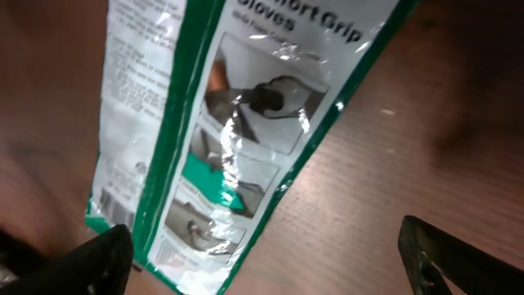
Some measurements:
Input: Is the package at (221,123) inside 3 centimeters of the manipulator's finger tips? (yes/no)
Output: no
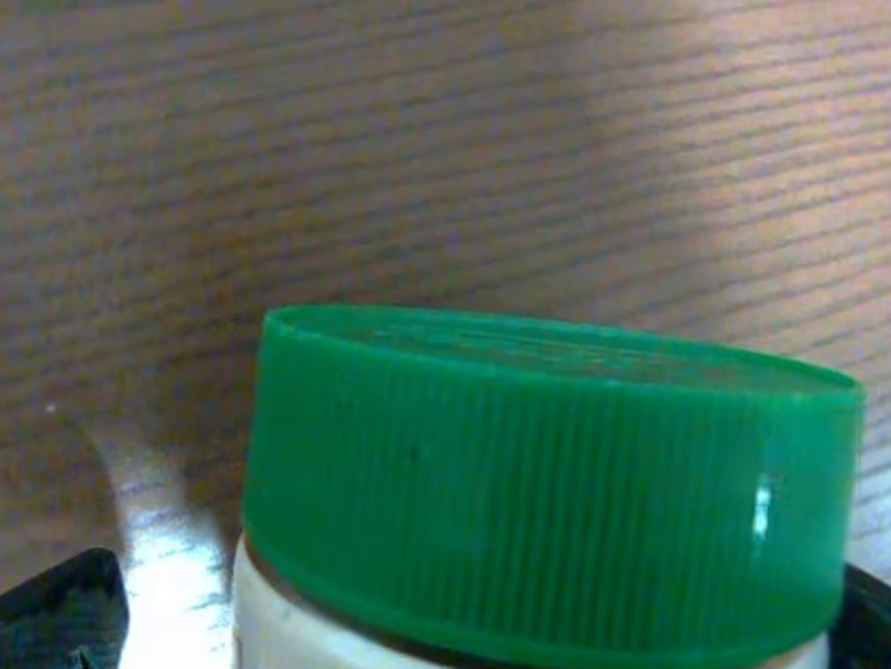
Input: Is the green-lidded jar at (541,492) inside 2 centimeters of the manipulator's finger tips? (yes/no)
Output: no
